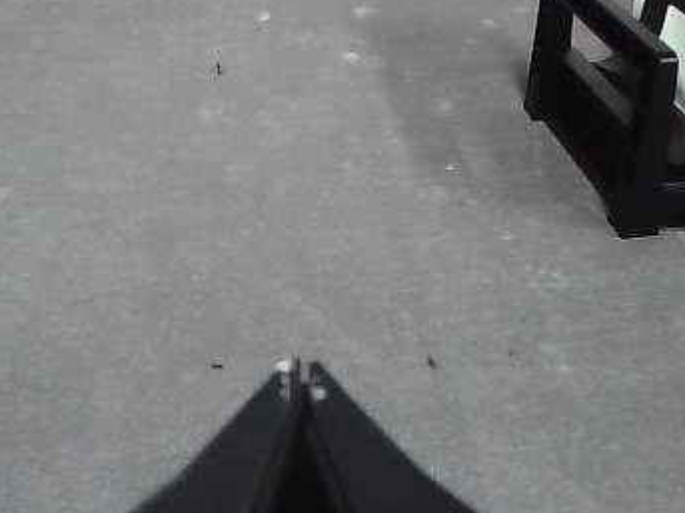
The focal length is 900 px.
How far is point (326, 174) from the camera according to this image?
41.3 centimetres

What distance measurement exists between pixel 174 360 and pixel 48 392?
0.042 meters

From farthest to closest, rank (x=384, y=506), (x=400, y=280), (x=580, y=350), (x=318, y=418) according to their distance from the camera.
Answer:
(x=400, y=280) → (x=580, y=350) → (x=318, y=418) → (x=384, y=506)

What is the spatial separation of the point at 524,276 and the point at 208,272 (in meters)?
0.122

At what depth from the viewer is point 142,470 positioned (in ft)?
0.894

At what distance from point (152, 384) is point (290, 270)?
0.252 feet

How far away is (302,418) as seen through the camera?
0.111 meters

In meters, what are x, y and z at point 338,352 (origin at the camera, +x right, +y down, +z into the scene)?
(-0.001, 0.033, 0.315)

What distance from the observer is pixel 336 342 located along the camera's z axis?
32.0 centimetres

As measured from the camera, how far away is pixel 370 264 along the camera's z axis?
35.7 cm

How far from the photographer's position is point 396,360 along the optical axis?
1.026 feet

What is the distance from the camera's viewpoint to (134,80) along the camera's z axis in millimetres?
494

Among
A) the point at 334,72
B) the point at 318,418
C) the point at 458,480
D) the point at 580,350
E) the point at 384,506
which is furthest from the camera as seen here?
the point at 334,72

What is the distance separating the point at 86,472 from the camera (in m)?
0.271

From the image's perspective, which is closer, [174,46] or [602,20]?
[602,20]

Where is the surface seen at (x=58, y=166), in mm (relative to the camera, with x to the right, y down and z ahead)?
(-132, -42, 417)

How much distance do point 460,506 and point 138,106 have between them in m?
0.406

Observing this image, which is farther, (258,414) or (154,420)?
(154,420)

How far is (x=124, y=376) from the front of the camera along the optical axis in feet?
0.997

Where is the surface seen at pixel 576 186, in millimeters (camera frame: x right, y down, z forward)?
(104, -31, 407)

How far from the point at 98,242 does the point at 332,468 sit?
0.288 meters

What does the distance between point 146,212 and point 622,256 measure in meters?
0.196

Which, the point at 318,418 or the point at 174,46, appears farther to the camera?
the point at 174,46
